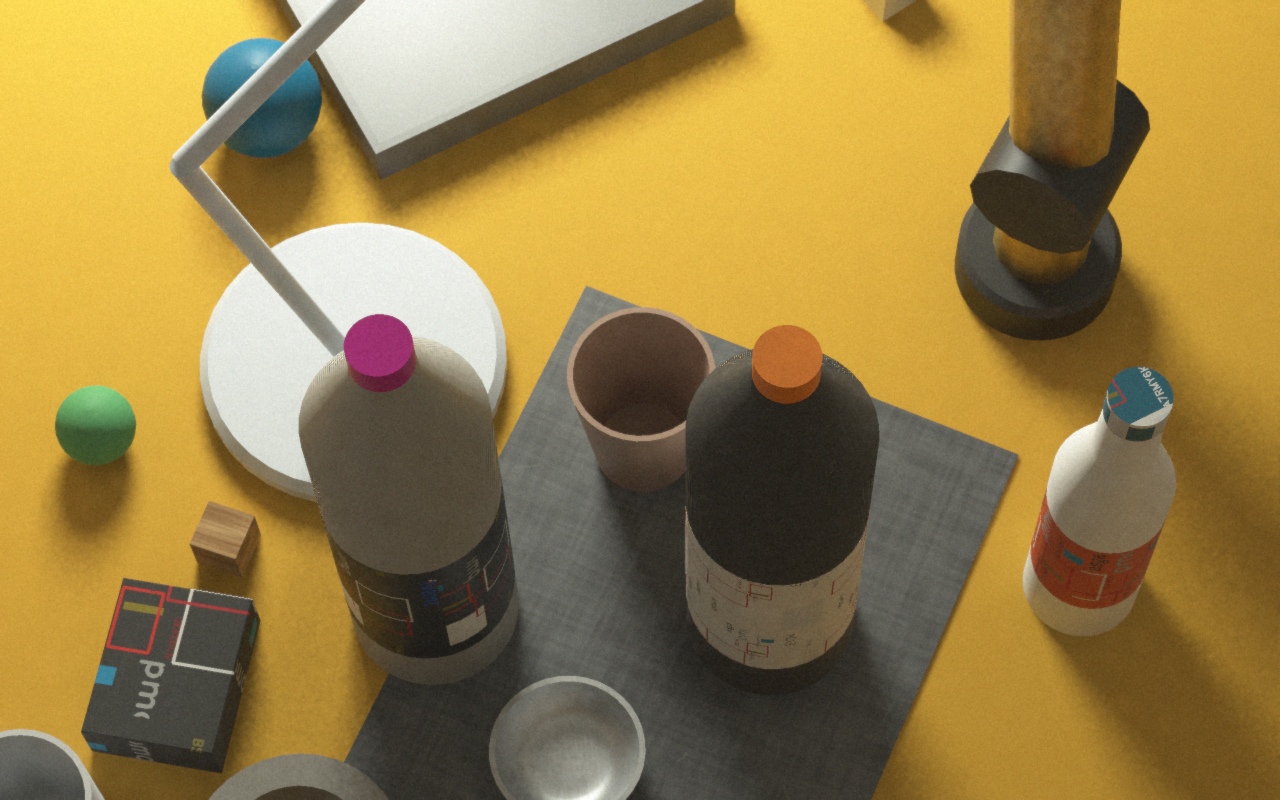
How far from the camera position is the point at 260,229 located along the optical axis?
1.644 meters

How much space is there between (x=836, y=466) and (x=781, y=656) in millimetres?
195

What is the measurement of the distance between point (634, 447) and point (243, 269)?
26.7 centimetres

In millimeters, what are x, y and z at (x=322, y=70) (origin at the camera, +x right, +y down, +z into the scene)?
(-181, -188, 1671)

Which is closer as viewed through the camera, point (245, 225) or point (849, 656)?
point (245, 225)

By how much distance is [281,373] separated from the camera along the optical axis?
5.202 feet

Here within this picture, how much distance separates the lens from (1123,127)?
4.888 feet

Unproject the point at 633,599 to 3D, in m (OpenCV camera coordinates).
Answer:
(-0.003, 0.105, 1.544)

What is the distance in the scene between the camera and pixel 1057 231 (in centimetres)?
149.8

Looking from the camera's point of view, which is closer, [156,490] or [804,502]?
[804,502]

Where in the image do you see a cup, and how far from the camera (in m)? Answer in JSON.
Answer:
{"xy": [638, 392], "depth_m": 1.578}

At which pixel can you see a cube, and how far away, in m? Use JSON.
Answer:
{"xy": [225, 538], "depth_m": 1.536}

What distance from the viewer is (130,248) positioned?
64.57 inches

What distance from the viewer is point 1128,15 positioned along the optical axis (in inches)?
66.71

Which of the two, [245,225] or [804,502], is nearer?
[804,502]

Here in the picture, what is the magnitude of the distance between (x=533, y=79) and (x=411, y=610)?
0.362 meters

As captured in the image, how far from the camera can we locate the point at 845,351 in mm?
1606

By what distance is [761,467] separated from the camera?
1.294 m

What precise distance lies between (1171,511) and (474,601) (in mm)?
385
